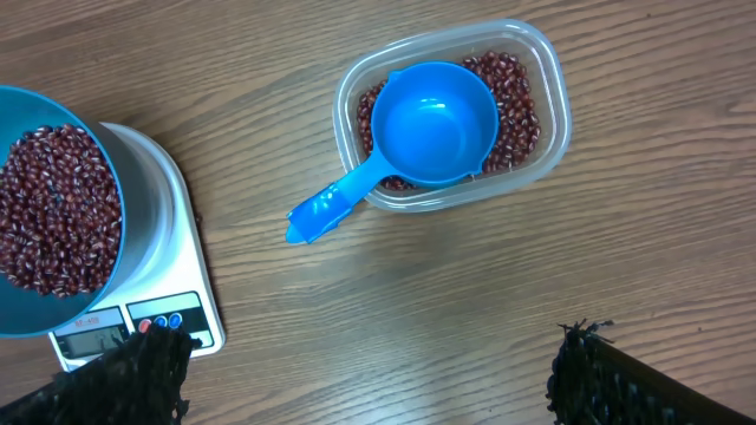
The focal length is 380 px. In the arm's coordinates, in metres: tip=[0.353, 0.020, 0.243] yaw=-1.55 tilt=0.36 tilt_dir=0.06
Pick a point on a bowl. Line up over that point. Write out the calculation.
Bowl: pixel (18, 318)
Going straight down, the gripper lands at: (380, 229)
Error right in the picture ≈ -0.257 m
Error up in the picture ≈ -0.055 m
Picture right, in the arm's axes = (cos(yaw), sin(yaw)) = (cos(-1.55), sin(-1.55)) = (0.021, -1.000)
Picture up, in the arm's axes = (-sin(yaw), cos(yaw)) = (1.000, 0.021)
Move = error right * picture right + error up * picture up = -0.257 * (0.021, -1.000) + (-0.055) * (1.000, 0.021) = (-0.060, 0.256) m
Target = tip + move = (0.353, 0.020) + (-0.060, 0.256) = (0.293, 0.276) m
Length of the move = sqrt((-0.060)^2 + 0.256^2) = 0.263 m
Lined up already (within 0.02 m)? 0.263 >= 0.02, so no
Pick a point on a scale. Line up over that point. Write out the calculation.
Scale: pixel (177, 255)
Going straight down, the gripper lands at: (380, 229)
Error right in the picture ≈ -0.175 m
Error up in the picture ≈ -0.020 m
Picture right, in the arm's axes = (cos(yaw), sin(yaw)) = (cos(-1.55), sin(-1.55)) = (0.021, -1.000)
Picture up, in the arm's axes = (-sin(yaw), cos(yaw)) = (1.000, 0.021)
Move = error right * picture right + error up * picture up = -0.175 * (0.021, -1.000) + (-0.020) * (1.000, 0.021) = (-0.024, 0.175) m
Target = tip + move = (0.353, 0.020) + (-0.024, 0.175) = (0.329, 0.195) m
Length of the move = sqrt((-0.024)^2 + 0.175^2) = 0.177 m
Lined up already (within 0.02 m)? 0.177 >= 0.02, so no
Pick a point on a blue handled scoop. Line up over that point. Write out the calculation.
Blue handled scoop: pixel (431, 124)
Going straight down, the gripper lands at: (380, 229)
Error right in the picture ≈ 0.041 m
Error up in the picture ≈ 0.089 m
Picture right, in the arm's axes = (cos(yaw), sin(yaw)) = (cos(-1.55), sin(-1.55)) = (0.021, -1.000)
Picture up, in the arm's axes = (-sin(yaw), cos(yaw)) = (1.000, 0.021)
Move = error right * picture right + error up * picture up = 0.041 * (0.021, -1.000) + 0.089 * (1.000, 0.021) = (0.090, -0.039) m
Target = tip + move = (0.353, 0.020) + (0.090, -0.039) = (0.443, -0.019) m
Length of the move = sqrt(0.090^2 + (-0.039)^2) = 0.098 m
Lined up already (within 0.02 m)? 0.098 >= 0.02, so no
